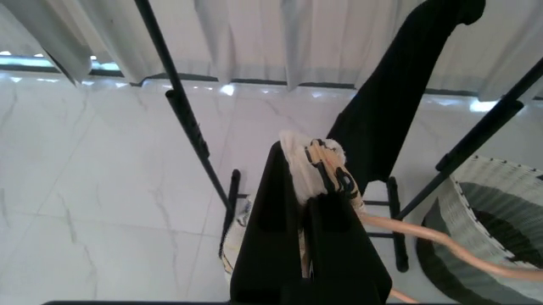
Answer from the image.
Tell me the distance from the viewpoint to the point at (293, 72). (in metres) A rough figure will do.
1.51 metres
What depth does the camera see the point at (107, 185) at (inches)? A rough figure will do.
52 inches
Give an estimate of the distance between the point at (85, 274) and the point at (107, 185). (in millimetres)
409 millimetres
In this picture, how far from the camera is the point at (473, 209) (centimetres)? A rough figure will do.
103 centimetres
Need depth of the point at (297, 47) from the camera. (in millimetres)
1407 millimetres
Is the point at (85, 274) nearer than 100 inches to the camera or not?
Yes
